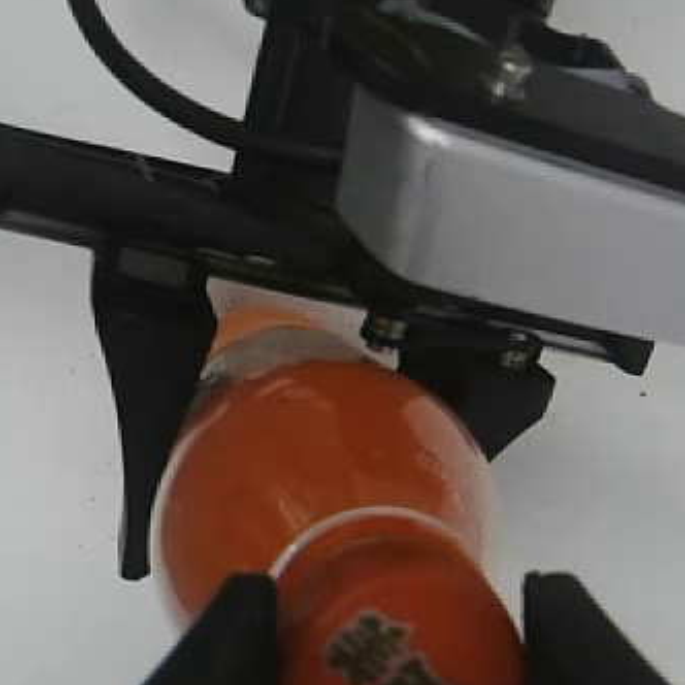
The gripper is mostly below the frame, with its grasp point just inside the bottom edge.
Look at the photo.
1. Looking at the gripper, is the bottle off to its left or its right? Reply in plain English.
Left, no doubt.
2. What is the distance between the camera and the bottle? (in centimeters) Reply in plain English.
Depth: 14 centimetres.
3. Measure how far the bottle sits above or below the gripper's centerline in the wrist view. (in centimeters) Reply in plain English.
1 centimetre up in the wrist view.
